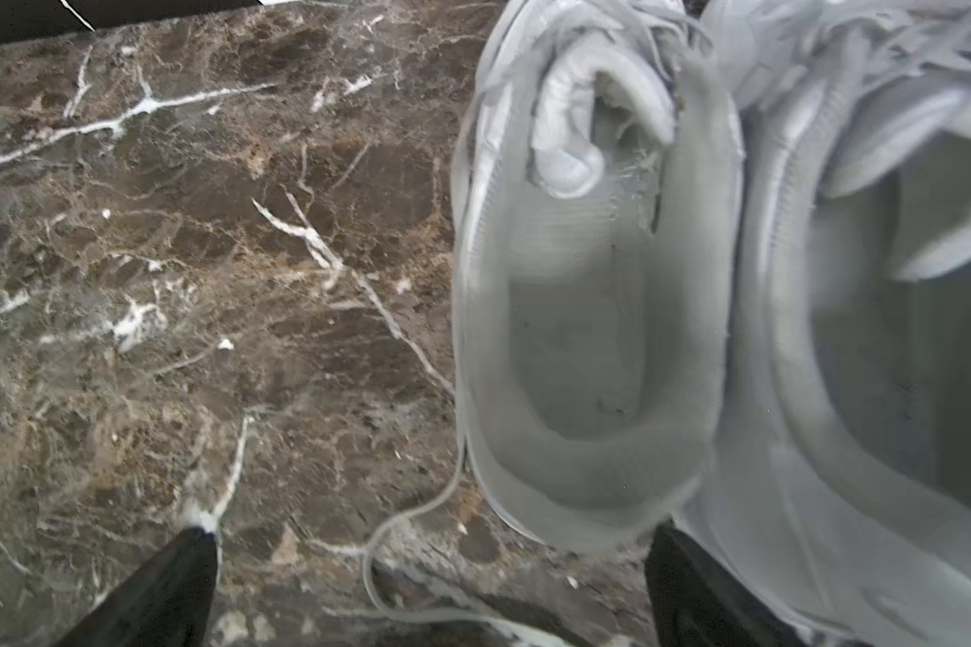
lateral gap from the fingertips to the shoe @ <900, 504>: 0.086 m to the right.
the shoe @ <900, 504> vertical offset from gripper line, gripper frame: 0.014 m up.
